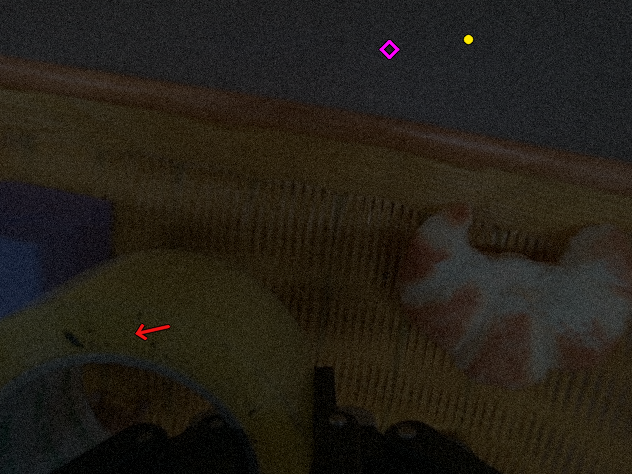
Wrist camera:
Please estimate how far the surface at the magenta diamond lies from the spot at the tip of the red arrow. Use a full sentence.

From the surface at the magenta diamond to the spot at the tip of the red arrow it is 17.2 cm.

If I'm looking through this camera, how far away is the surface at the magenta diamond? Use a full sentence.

The z-distance from the camera to the surface at the magenta diamond is 19.9 cm.

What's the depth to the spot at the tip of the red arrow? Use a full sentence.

From the viewpoint of this photo, the spot at the tip of the red arrow is 10.0 cm away.

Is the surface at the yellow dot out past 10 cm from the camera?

yes

